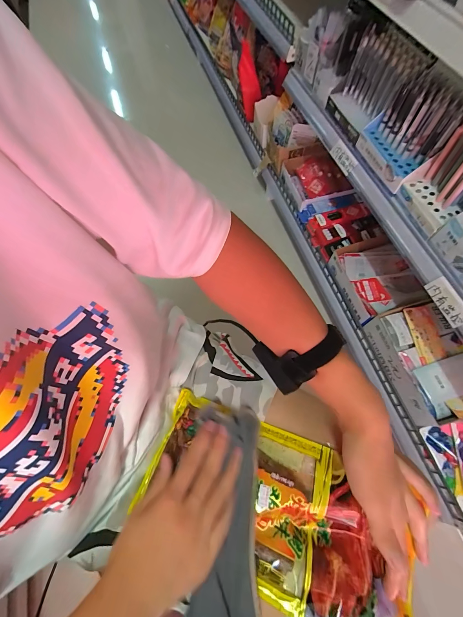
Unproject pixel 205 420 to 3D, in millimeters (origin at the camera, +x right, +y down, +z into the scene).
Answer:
(-34, 148, 354)

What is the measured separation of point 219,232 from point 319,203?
0.761m

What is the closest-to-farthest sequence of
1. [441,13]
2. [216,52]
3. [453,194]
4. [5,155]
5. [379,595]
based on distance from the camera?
1. [5,155]
2. [379,595]
3. [441,13]
4. [453,194]
5. [216,52]

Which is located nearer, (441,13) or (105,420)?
(105,420)

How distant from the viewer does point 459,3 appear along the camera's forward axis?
0.363 m

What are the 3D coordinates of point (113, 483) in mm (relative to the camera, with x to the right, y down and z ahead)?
(-141, 208, 318)

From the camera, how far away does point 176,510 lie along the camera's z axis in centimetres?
28.8

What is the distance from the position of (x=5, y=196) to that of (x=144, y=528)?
326 millimetres

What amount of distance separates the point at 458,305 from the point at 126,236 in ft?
1.811

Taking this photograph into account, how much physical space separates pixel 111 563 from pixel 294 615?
0.627ft

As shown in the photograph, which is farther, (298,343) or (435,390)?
(435,390)

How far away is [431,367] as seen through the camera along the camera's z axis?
0.629 m

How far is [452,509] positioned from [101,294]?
844 millimetres

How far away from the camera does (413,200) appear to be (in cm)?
51.0

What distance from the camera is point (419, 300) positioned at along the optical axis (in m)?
0.702

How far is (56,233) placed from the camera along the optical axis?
18.0 centimetres

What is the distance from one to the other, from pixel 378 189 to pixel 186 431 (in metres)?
0.622

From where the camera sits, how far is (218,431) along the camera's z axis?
342mm

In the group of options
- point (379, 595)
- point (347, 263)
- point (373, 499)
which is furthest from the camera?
point (347, 263)

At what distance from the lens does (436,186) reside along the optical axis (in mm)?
500

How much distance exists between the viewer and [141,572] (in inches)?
10.18

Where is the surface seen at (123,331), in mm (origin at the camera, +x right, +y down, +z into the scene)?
(-103, 22, 253)

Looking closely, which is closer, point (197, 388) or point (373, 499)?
point (373, 499)
